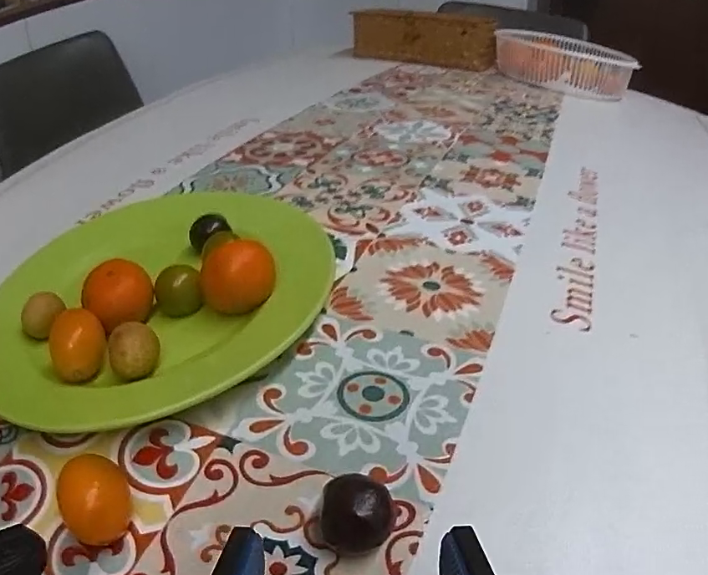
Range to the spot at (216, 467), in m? The depth is 0.195 meters.
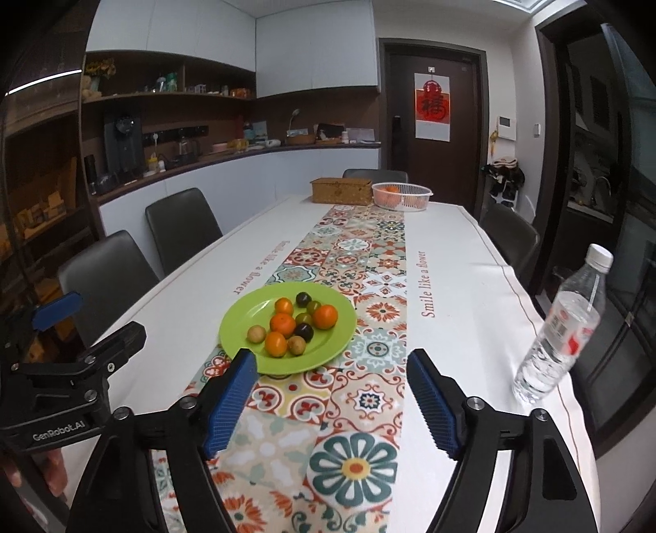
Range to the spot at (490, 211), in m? The depth is 0.777 meters.
